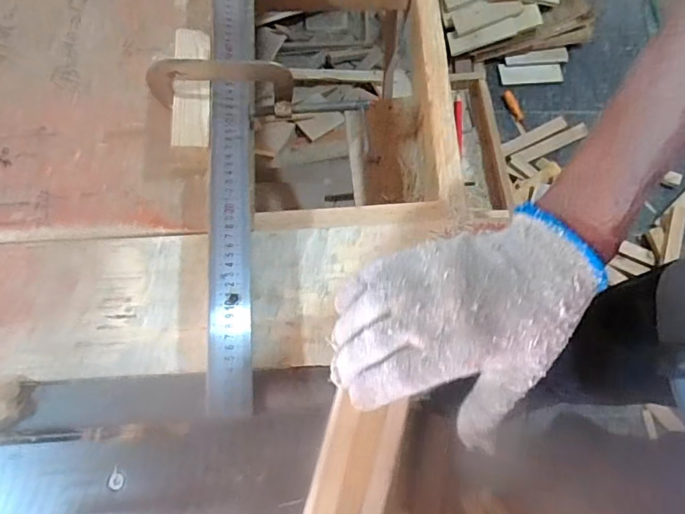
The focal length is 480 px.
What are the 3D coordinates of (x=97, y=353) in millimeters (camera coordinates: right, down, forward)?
(-247, 97, 485)

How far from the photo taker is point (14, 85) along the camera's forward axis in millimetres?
591

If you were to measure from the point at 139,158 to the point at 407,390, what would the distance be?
434 millimetres

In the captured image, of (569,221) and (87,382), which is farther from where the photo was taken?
(87,382)

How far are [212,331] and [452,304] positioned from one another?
0.807 feet

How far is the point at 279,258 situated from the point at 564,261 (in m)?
0.31

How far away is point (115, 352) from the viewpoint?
1.589ft

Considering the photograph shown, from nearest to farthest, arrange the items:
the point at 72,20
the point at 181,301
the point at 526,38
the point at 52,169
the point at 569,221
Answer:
the point at 569,221, the point at 181,301, the point at 52,169, the point at 72,20, the point at 526,38

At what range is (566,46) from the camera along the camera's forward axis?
1482 mm

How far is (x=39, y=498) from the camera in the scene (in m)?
0.45

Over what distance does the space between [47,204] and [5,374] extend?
18.5 centimetres

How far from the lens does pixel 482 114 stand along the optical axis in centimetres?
73.5

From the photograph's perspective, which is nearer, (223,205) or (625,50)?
(223,205)

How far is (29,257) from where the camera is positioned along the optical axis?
1.700 ft

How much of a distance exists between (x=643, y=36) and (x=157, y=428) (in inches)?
68.95

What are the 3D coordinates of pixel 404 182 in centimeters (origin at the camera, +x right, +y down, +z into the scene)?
(8.8, -10.6, 68.8)

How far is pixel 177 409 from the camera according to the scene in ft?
1.53

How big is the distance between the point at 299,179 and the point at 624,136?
1048 millimetres

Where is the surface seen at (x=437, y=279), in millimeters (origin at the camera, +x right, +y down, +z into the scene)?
(58, 14, 293)

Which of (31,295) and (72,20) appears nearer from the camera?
(31,295)

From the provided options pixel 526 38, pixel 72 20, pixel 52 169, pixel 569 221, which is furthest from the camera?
pixel 526 38

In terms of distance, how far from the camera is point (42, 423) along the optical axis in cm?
46.7

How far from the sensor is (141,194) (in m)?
0.55
